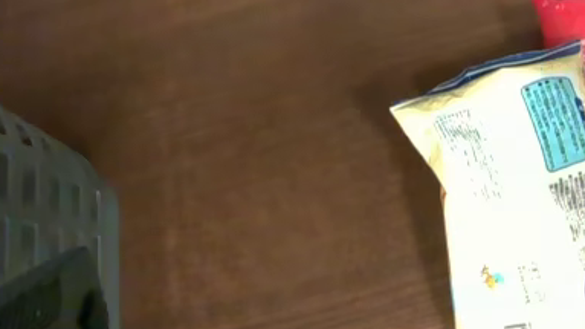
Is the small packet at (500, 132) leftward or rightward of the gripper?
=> Right
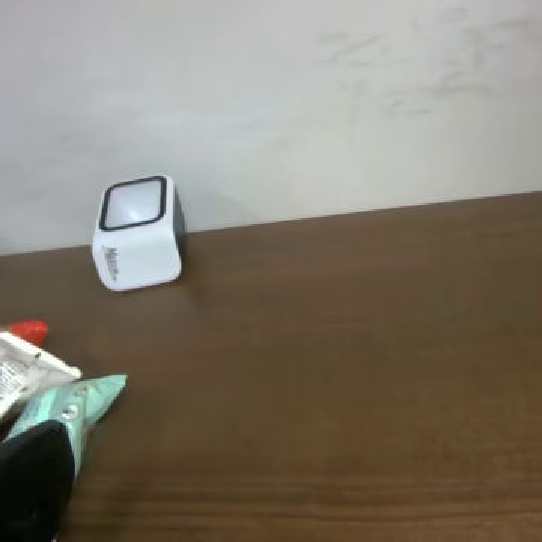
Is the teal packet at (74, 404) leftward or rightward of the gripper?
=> Left
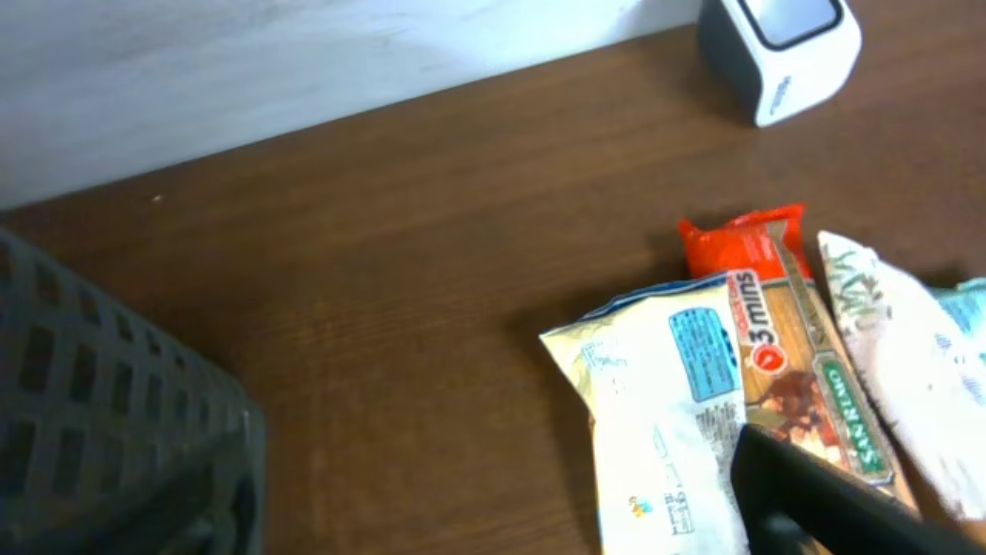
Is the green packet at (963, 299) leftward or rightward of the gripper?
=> Right
